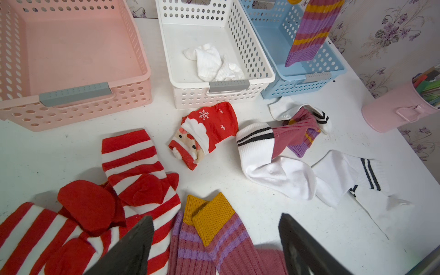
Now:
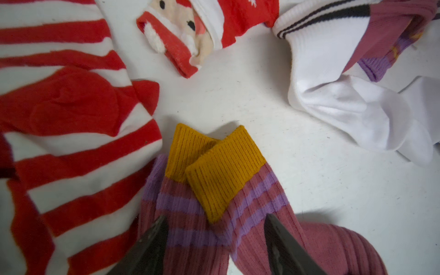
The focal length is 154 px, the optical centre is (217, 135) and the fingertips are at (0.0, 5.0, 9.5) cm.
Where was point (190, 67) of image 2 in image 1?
[193, 165]
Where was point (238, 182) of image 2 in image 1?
[219, 224]
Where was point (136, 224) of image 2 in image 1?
[169, 248]
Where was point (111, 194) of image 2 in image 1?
[159, 232]
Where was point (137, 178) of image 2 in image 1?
[170, 223]
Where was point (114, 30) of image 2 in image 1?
[157, 149]
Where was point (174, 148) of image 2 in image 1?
[186, 208]
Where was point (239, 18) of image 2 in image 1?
[217, 135]
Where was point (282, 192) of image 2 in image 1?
[245, 229]
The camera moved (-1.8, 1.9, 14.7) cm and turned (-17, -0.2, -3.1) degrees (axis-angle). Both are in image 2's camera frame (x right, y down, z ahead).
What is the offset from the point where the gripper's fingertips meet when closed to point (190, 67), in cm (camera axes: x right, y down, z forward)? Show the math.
Same point in image 1: (193, 165)
Lens distortion: small, but non-square pixels can throw off triangulation
Estimated depth ~ 13.0 cm
Right of the camera ~ -2.3 cm
Down from the camera ~ -5.3 cm
From the fingertips = (right, down, depth) - fingertips = (-2.3, -5.3, 13.0) - (0.0, 5.0, 9.5) = (-2.3, -10.3, 3.5) cm
Between the fingers? no
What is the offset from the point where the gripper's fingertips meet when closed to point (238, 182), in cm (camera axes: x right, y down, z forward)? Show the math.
Same point in image 1: (219, 224)
Lens distortion: small, but non-square pixels can throw off triangulation
Estimated depth ~ 13.0 cm
Right of the camera ~ 1.8 cm
Down from the camera ~ 3.7 cm
From the fingertips = (right, down, depth) - fingertips = (1.8, 3.7, 13.0) - (0.0, 5.0, 9.5) = (1.8, -1.3, 3.5) cm
Between the fingers? no
